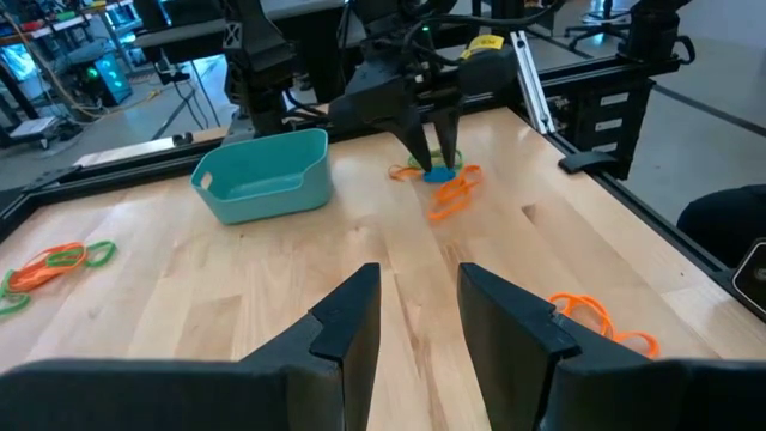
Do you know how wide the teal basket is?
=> About 142 mm
